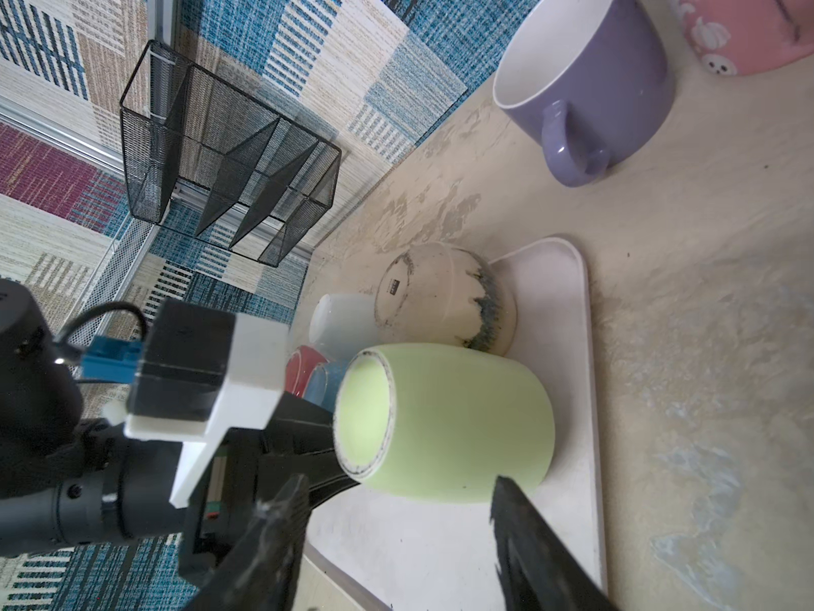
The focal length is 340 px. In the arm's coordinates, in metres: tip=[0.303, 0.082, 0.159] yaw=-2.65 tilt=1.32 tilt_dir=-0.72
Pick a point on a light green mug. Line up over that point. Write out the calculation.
Light green mug: pixel (441, 412)
Where the gripper would land: (657, 541)
Offset right in the image ≈ -0.035 m
Offset up in the image ≈ 0.046 m
Image right, in the arm's axes = (cos(yaw), sin(yaw)) = (cos(-2.65), sin(-2.65)) = (-0.882, -0.472)
Image up, in the arm's axes = (-sin(yaw), cos(yaw)) = (0.472, -0.882)
Move = offset right · image right + offset up · image up = -0.035 · (-0.882, -0.472) + 0.046 · (0.472, -0.882) = (0.053, -0.024) m
New position = tip + move = (0.303, 0.082) + (0.053, -0.024) = (0.356, 0.058) m
Length of the move = √(0.053² + (-0.024)²) = 0.058 m
Lined up before the move (within 0.02 m)? 0.058 ≥ 0.02, so no
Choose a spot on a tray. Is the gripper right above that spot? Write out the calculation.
Tray: pixel (414, 550)
Where the gripper would land: (657, 541)
Offset right in the image ≈ -0.183 m
Offset up in the image ≈ 0.008 m (measured parallel to the ground, though from here the point appears below the landing spot)
Image right, in the arm's axes = (cos(yaw), sin(yaw)) = (cos(-2.65), sin(-2.65)) = (-0.882, -0.472)
Image up, in the arm's axes = (-sin(yaw), cos(yaw)) = (0.472, -0.882)
Move = offset right · image right + offset up · image up = -0.183 · (-0.882, -0.472) + 0.008 · (0.472, -0.882) = (0.165, 0.079) m
New position = tip + move = (0.303, 0.082) + (0.165, 0.079) = (0.468, 0.161) m
Length of the move = √(0.165² + 0.079²) = 0.183 m
Lined up (within 0.02 m)? 0.183 ≥ 0.02, so no
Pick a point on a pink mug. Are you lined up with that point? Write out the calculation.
Pink mug: pixel (747, 36)
Where the gripper would land: (657, 541)
Offset right in the image ≈ 0.140 m
Offset up in the image ≈ 0.186 m
Image right, in the arm's axes = (cos(yaw), sin(yaw)) = (cos(-2.65), sin(-2.65)) = (-0.882, -0.472)
Image up, in the arm's axes = (-sin(yaw), cos(yaw)) = (0.472, -0.882)
Move = offset right · image right + offset up · image up = 0.140 · (-0.882, -0.472) + 0.186 · (0.472, -0.882) = (-0.036, -0.230) m
New position = tip + move = (0.303, 0.082) + (-0.036, -0.230) = (0.267, -0.148) m
Length of the move = √((-0.036)² + (-0.230)²) = 0.233 m
Lined up (within 0.02 m)? 0.233 ≥ 0.02, so no
